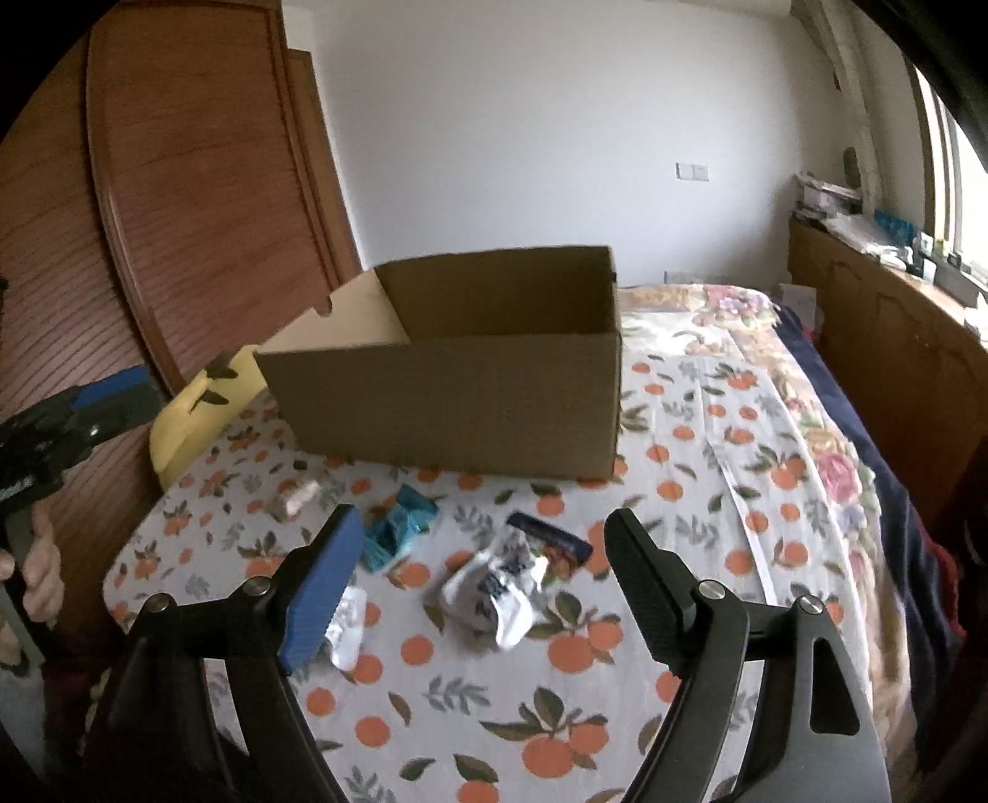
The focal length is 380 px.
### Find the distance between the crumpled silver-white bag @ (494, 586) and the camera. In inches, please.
8.0 inches

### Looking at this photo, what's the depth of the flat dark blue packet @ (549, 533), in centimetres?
23.2 centimetres

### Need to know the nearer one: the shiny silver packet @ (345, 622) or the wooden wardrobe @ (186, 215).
the shiny silver packet

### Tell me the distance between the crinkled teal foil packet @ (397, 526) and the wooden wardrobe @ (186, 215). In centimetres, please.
91.9 centimetres

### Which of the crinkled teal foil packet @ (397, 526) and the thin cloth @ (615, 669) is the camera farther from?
the crinkled teal foil packet

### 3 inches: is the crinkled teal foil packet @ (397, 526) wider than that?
nope

